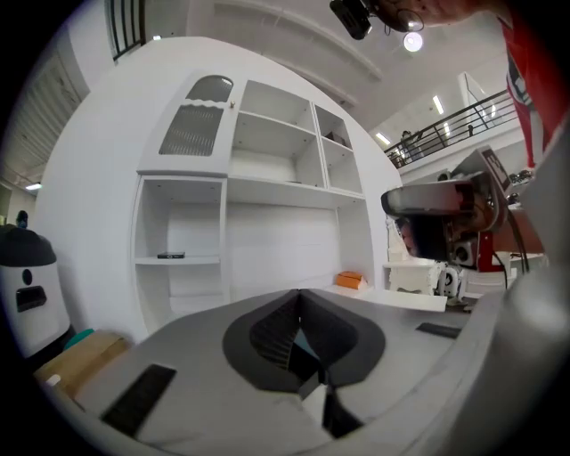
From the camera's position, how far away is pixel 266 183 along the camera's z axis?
0.419m

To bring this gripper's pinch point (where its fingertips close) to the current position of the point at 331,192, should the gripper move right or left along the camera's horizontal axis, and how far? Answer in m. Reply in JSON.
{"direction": "right", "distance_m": 0.169}

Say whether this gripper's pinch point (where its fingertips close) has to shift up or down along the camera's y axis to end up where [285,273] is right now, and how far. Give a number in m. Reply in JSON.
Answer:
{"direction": "down", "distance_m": 0.166}

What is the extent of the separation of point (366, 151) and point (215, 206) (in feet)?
4.673

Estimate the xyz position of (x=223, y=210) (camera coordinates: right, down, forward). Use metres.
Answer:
(-0.182, -0.047, 0.347)

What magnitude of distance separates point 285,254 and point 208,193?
1.366ft

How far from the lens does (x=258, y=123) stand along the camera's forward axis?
46.5cm

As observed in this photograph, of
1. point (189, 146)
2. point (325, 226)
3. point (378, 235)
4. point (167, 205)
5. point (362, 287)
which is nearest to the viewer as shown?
point (189, 146)

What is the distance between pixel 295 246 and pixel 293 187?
305 mm

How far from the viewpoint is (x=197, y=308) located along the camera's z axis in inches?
16.86

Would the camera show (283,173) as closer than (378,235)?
Yes

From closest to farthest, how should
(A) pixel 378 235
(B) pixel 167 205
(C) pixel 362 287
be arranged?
(B) pixel 167 205 → (C) pixel 362 287 → (A) pixel 378 235

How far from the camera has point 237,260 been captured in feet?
1.755

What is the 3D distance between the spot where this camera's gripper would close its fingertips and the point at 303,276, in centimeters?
58.1

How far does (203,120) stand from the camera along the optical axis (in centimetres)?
33.6

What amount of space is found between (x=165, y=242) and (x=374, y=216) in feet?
4.335

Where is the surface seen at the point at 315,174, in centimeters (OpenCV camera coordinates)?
(12.1, -24.6, 58.4)

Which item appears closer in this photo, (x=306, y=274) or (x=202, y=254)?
(x=202, y=254)

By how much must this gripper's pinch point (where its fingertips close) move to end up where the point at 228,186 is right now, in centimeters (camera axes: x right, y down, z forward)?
(-20.6, -18.9, 29.8)

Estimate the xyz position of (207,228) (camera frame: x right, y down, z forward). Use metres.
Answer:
(-0.329, 0.003, 0.491)

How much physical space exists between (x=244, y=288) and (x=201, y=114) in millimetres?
689

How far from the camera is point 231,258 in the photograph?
0.525m

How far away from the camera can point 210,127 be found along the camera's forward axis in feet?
1.129

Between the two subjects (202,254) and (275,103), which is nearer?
(202,254)

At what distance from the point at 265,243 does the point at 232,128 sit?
0.472m

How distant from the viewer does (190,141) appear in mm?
312

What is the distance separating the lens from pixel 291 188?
47.7cm
